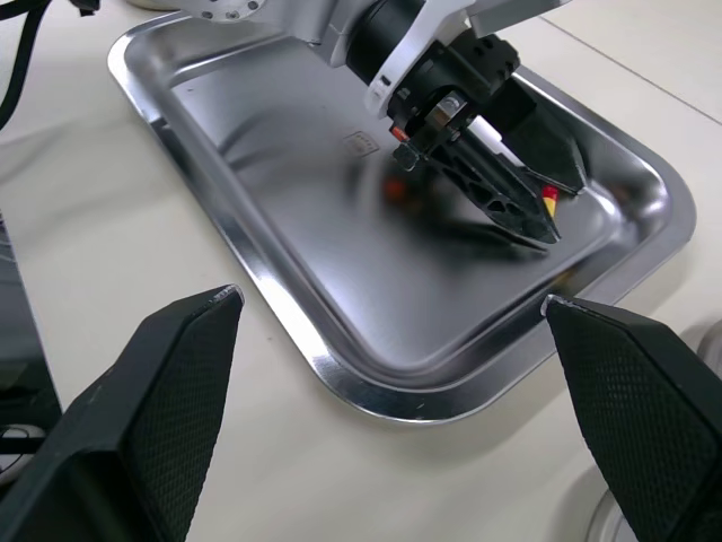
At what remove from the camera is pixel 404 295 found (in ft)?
0.667

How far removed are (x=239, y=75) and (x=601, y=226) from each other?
24.2cm

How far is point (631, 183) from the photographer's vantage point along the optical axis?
229mm

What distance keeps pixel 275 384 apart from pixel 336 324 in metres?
0.036

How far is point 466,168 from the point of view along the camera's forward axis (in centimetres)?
21.0

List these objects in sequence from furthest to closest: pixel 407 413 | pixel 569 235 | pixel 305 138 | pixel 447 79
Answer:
pixel 305 138 → pixel 569 235 → pixel 447 79 → pixel 407 413

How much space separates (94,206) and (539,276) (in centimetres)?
23.0

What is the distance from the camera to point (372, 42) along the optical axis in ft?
0.680

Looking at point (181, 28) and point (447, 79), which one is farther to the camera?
point (181, 28)

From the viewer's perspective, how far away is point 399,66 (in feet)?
0.633

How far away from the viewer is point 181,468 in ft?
0.221

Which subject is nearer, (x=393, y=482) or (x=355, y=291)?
(x=393, y=482)

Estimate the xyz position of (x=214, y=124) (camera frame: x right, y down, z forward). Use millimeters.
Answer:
(-89, -90, 263)

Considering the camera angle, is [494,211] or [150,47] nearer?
[494,211]

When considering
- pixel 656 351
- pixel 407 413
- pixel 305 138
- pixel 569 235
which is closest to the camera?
pixel 656 351

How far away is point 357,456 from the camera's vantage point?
0.163m

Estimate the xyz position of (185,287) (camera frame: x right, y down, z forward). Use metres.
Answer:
(-0.082, 0.006, 0.204)

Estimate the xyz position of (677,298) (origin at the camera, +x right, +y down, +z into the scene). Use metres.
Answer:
(0.150, 0.011, 0.209)

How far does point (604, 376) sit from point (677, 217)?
165 mm

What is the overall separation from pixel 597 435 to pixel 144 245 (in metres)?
0.207

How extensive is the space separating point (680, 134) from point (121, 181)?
33.8 cm

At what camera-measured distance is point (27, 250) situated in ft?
0.697

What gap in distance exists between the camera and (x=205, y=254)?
21.4cm
